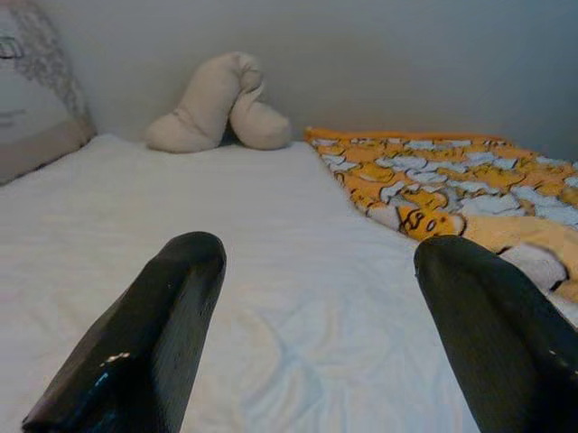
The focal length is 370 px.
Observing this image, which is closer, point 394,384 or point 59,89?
point 394,384

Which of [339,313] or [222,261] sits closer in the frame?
[222,261]

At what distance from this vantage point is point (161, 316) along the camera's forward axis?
0.06 metres

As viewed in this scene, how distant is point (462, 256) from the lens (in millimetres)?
84

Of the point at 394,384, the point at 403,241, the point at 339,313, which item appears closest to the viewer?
the point at 394,384

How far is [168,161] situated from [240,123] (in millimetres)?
270

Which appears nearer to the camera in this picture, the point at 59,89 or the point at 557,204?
the point at 557,204

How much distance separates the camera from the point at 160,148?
43.95 inches

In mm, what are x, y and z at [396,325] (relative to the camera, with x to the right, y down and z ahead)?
(123, 126, 432)

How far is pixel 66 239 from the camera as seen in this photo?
61.2 cm

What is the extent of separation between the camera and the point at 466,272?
0.08 m

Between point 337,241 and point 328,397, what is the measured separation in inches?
12.25

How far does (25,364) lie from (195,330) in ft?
1.28

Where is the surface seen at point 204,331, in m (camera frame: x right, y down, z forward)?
(-0.022, 0.029, 0.092)

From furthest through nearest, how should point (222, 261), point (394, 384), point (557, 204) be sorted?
1. point (557, 204)
2. point (394, 384)
3. point (222, 261)

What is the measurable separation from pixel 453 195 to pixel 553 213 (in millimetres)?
185

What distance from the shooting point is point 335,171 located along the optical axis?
94.6cm

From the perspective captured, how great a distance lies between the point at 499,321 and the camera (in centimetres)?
6.7

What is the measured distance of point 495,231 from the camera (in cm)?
57.3

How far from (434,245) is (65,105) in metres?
1.28

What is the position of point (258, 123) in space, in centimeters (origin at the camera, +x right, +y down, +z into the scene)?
(-10.2, -29.2, 114.3)

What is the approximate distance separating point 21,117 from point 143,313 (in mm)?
1076

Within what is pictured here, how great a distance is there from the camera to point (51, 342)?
0.39m
